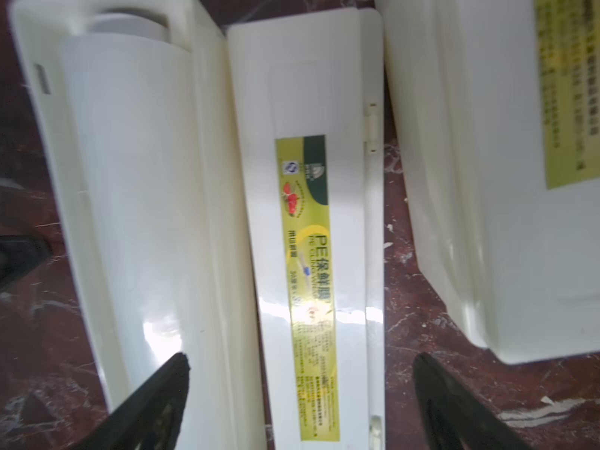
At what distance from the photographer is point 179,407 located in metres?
0.087

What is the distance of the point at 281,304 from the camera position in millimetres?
172

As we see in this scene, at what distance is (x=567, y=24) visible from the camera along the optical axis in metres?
0.079

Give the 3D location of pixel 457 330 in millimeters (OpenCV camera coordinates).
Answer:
(124, 78, 201)

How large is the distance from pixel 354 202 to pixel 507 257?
0.077m

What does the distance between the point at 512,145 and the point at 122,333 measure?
0.208m

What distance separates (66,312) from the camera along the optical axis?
0.767ft

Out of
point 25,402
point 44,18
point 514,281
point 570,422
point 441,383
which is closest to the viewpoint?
point 441,383

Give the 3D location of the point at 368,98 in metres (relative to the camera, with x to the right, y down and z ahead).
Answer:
(0.040, -0.069, 0.146)

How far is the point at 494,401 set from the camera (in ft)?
0.697

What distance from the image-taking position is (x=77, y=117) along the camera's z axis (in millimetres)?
125

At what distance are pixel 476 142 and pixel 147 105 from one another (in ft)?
0.472

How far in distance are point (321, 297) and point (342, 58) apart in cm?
13.3

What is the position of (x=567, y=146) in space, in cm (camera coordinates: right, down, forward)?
(9.1, -2.5, 8.6)

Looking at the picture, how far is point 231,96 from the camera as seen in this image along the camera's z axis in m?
0.159

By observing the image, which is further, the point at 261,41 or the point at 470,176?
the point at 261,41

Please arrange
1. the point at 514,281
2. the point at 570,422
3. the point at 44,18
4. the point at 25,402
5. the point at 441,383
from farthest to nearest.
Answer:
the point at 25,402, the point at 570,422, the point at 44,18, the point at 514,281, the point at 441,383

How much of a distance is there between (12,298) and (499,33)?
38.8cm

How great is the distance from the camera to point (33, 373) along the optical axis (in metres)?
0.255

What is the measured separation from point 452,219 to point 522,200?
0.026 m

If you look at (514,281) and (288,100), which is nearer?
(514,281)

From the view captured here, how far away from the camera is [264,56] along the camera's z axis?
13.8 cm

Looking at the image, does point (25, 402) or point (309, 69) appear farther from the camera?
point (25, 402)
